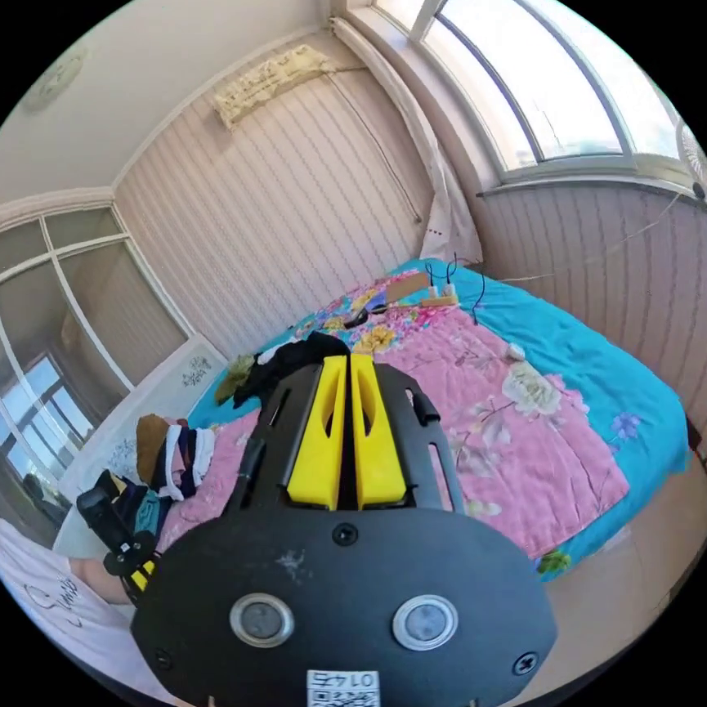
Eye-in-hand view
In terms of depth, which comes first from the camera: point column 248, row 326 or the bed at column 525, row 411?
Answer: The nearer one is the bed at column 525, row 411.
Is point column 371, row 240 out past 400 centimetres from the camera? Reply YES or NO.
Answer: NO.
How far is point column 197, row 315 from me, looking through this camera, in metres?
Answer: Close to 1.937 metres.
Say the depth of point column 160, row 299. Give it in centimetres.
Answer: Depth: 176.7 centimetres.
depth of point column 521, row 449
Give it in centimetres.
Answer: The depth is 36.3 centimetres.
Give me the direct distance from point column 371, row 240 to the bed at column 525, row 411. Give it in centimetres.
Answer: I get 167.7 centimetres.
